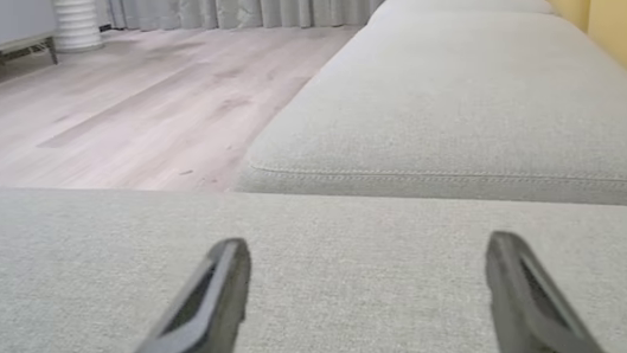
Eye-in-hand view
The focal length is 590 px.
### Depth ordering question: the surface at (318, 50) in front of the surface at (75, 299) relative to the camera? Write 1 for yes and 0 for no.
0

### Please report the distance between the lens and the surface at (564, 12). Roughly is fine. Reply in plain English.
The surface at (564, 12) sits about 166 centimetres away.

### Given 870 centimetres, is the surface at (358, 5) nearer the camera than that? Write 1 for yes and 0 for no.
1

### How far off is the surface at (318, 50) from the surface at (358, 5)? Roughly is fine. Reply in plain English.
Best guess: 83 centimetres.

